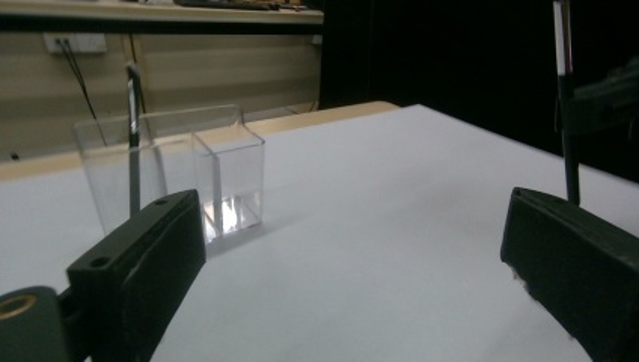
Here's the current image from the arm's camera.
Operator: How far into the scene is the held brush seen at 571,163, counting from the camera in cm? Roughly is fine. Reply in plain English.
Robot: About 21 cm from the camera.
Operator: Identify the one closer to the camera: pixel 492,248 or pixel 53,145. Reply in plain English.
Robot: Pixel 492,248.
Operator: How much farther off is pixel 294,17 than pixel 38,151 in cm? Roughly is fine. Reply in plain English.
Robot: Approximately 41 cm.
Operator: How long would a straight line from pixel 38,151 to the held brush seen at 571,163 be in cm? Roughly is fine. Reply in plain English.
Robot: 157 cm
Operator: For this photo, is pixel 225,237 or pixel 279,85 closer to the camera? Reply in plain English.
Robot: It's pixel 225,237.
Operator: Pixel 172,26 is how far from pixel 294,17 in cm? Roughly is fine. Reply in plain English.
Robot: approx 80 cm
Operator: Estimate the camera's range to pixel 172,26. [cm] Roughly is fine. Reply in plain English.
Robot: The camera is 98 cm from pixel 172,26.
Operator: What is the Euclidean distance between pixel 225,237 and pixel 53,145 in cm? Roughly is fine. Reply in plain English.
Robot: I get 133 cm.
